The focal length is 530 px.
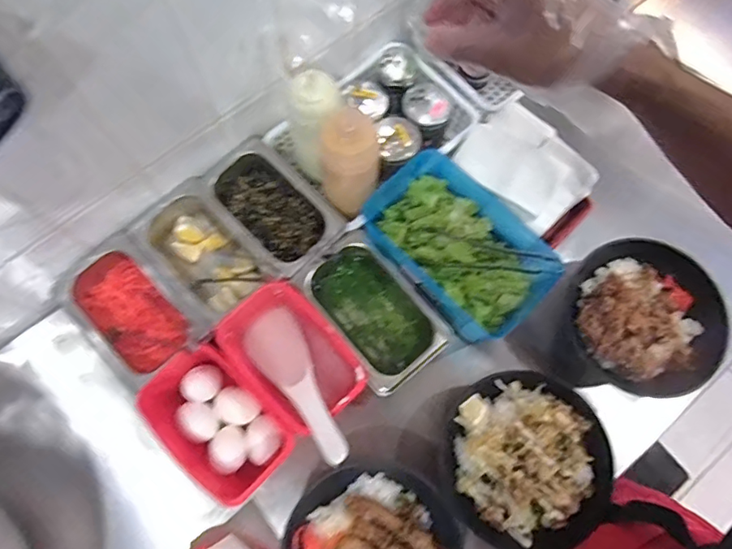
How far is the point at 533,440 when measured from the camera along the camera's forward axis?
21.86 inches

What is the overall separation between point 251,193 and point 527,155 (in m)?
0.343

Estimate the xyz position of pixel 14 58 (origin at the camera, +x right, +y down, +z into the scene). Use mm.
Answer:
(-252, -155, 378)

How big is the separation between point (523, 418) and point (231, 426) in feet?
1.076

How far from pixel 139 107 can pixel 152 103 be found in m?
0.014

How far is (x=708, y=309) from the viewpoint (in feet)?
2.050

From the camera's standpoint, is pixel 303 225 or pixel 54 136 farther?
pixel 303 225

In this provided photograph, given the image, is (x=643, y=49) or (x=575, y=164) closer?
(x=643, y=49)

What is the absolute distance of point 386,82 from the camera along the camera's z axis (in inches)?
26.80

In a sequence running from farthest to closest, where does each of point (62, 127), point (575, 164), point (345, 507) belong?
1. point (575, 164)
2. point (345, 507)
3. point (62, 127)

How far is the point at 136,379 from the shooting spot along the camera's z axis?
596 mm

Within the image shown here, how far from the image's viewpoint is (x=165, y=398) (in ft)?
1.946

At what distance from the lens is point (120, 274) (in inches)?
26.39

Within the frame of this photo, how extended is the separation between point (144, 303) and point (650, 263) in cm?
62.0

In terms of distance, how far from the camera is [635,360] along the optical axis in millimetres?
607

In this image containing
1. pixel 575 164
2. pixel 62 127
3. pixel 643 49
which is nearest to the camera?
pixel 643 49

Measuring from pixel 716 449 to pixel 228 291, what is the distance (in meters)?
1.405

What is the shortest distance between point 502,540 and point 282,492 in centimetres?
25.0

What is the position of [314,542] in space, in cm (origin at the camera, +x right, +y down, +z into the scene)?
(-5.3, 27.7, 54.8)

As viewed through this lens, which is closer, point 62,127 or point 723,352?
point 62,127

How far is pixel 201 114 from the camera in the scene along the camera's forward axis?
0.569 meters

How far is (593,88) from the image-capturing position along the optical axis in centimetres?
38.5

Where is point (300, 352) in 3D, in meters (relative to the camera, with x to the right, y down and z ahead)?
(-0.076, 0.091, 0.612)
